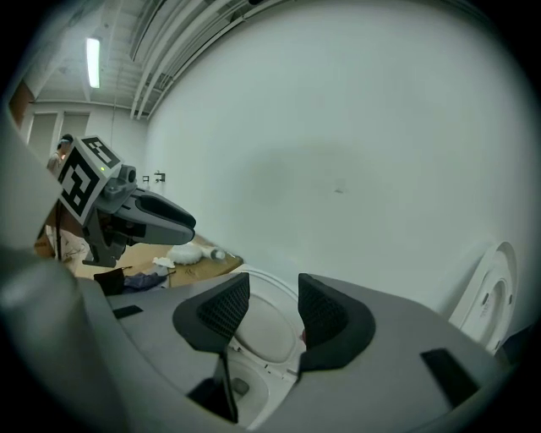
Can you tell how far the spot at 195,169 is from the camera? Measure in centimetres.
79.5cm.
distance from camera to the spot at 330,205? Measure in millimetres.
406mm.
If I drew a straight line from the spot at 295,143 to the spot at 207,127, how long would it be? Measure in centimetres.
64.9cm.
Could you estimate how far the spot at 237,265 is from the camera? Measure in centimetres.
60.0cm.
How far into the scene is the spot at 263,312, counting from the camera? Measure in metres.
0.309m.
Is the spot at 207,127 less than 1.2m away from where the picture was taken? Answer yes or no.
Yes.
